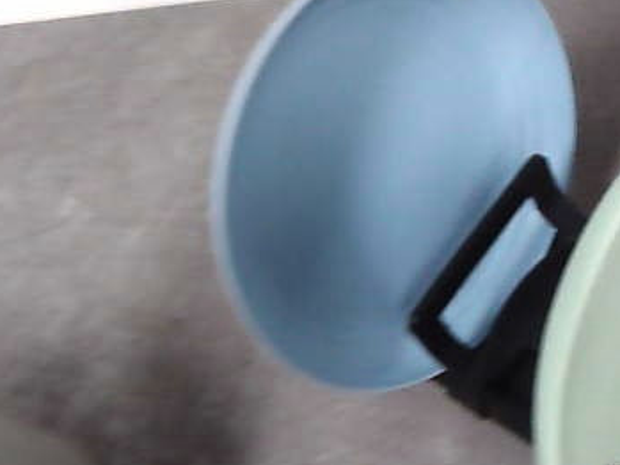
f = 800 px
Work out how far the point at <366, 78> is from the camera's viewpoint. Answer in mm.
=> 360 mm
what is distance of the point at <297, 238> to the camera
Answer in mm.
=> 358 mm
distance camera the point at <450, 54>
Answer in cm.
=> 37.6 cm
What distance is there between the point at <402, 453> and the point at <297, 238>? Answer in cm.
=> 13.7 cm
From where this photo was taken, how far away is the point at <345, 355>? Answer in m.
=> 0.376 m
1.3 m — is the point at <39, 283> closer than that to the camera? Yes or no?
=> Yes
